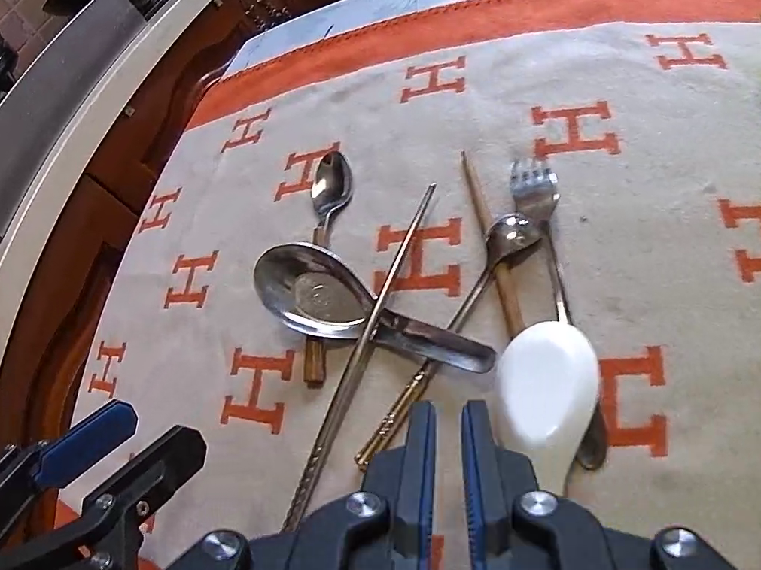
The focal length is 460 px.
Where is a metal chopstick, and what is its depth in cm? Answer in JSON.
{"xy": [370, 323], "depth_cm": 20.9}
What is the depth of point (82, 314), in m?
0.374
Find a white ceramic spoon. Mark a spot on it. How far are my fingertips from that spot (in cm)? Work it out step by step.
Where the fingertips would meet: at (449, 420), depth ≈ 12.9 cm
White ceramic spoon: at (551, 384), depth ≈ 15.7 cm
Forward = object depth − fingertip depth = 15.7 − 12.9 = 2.8 cm
Right of the fingertips ≈ 3.6 cm
Down from the fingertips ≈ -0.5 cm
Total distance = √(forward² + right² + down²) = √(2.8² + 3.6² + (-0.5)²) = 4.6 cm
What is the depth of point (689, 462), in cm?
14.5
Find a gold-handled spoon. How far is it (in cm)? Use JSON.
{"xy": [508, 234], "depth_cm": 20.8}
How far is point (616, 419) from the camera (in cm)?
16.3
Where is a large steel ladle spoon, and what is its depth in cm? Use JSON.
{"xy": [324, 298], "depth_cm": 21.9}
